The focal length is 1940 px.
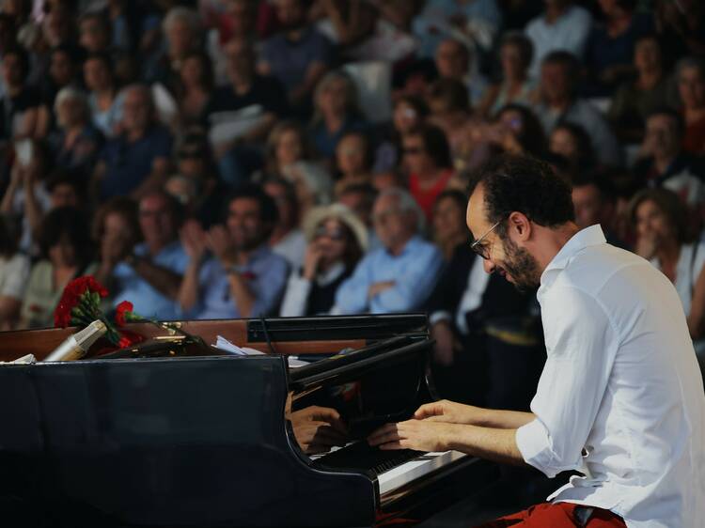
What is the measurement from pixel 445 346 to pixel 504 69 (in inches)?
77.0

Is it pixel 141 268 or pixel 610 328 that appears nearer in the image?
pixel 610 328

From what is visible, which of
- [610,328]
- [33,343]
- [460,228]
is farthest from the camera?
[460,228]

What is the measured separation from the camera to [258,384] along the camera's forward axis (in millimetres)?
4465

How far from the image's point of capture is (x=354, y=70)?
13289 mm

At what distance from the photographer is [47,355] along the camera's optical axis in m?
5.84

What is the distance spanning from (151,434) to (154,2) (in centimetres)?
1051

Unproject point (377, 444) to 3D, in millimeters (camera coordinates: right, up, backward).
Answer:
(62, -448, -4816)

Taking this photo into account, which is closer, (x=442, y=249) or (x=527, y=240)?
(x=527, y=240)

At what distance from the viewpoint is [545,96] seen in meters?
11.9

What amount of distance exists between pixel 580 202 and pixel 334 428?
6.30m

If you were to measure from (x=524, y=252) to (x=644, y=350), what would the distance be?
0.47m

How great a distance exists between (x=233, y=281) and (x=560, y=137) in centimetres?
282

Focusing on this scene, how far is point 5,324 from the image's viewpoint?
14.4 m

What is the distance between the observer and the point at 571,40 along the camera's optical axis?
1187cm

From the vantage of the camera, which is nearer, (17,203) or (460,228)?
(460,228)

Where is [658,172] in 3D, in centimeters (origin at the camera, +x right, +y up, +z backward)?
(175, 53, -1113)

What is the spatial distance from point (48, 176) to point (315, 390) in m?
10.5

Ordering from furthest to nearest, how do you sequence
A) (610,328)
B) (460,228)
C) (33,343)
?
(460,228)
(33,343)
(610,328)

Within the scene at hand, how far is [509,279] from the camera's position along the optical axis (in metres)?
4.59

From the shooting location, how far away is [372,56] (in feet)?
43.3

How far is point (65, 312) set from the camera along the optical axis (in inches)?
233

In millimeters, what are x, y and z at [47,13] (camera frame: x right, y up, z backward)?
(-2439, 2003, -15539)
